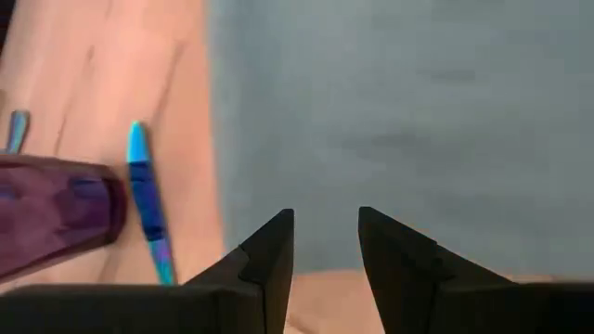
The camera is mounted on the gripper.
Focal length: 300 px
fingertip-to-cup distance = 15.8cm
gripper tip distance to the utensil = 14.4cm
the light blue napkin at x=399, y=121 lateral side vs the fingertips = right
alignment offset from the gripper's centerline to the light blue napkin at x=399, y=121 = right: 3.9cm, up: 2.7cm
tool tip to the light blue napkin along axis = 5.2cm
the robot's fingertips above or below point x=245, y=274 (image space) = above
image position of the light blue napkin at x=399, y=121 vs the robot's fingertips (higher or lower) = higher
